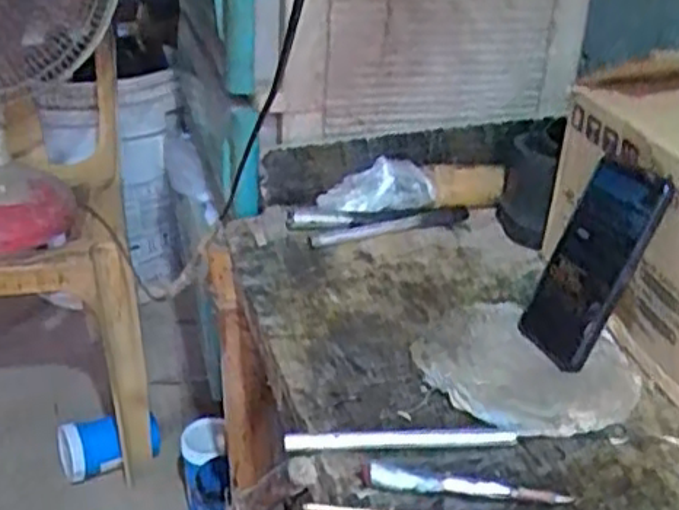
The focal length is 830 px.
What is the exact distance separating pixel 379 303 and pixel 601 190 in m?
0.218

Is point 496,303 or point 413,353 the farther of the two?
point 496,303

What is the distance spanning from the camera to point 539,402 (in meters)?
0.627

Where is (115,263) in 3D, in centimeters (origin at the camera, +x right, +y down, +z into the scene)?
(-31.6, 1.1, 116.3)

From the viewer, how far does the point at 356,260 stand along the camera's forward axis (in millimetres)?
837

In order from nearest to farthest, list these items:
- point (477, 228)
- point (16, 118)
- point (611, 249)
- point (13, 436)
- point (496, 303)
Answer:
point (611, 249), point (496, 303), point (477, 228), point (16, 118), point (13, 436)

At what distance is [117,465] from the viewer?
1287 millimetres

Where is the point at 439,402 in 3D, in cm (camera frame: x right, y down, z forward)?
(7.5, 11.1, 63.0)

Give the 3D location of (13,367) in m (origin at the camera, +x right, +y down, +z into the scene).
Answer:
(-0.608, 0.211, 1.533)

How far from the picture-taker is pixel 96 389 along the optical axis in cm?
142.9

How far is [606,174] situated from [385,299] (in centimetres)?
22.4

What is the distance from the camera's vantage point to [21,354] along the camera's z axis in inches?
61.01

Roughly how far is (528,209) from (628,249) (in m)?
0.228

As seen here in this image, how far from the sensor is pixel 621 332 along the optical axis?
0.731 metres

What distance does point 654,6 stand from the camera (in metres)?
1.229

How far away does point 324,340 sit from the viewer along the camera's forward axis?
0.719m

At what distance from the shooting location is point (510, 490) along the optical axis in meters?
0.550

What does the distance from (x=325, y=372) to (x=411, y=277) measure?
18.0 centimetres

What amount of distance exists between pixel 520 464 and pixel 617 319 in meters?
0.214

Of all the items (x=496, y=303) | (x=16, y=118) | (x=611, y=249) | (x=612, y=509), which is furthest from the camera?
(x=16, y=118)

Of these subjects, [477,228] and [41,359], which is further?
[41,359]

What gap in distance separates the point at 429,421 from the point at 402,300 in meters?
0.179

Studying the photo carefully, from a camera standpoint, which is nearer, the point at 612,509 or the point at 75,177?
the point at 612,509
